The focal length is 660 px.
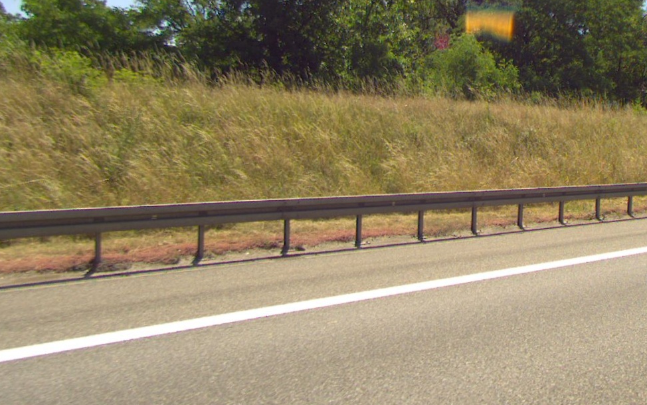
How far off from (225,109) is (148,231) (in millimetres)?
4548

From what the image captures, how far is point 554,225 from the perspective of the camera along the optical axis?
1316 centimetres

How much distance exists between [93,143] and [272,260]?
479 cm

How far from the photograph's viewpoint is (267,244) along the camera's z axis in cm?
1039

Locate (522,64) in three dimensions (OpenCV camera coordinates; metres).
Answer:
(11.72, -7.83, 37.42)

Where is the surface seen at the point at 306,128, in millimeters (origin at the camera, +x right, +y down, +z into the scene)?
(-359, -1623, 15178)

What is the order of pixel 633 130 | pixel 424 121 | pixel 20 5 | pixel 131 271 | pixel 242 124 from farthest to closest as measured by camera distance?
pixel 20 5, pixel 633 130, pixel 424 121, pixel 242 124, pixel 131 271

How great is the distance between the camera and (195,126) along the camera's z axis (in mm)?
13752

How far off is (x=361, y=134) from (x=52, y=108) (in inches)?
258

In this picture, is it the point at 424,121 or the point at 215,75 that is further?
the point at 215,75

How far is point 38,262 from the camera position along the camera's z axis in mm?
9051

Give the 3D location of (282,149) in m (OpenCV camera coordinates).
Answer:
(-0.81, -1.06, 14.08)

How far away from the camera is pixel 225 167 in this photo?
43.2 ft

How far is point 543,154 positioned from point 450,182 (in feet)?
15.7

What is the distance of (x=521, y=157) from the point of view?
56.4 ft

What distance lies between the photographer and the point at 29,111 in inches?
490

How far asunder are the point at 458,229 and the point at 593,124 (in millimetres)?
10944

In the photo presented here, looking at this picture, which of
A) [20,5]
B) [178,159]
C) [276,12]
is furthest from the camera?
[276,12]

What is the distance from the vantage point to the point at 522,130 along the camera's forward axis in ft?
60.9

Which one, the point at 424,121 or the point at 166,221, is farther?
the point at 424,121

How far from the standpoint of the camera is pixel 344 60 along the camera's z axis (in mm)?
31597

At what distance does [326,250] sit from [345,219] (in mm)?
2261

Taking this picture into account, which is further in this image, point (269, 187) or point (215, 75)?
point (215, 75)
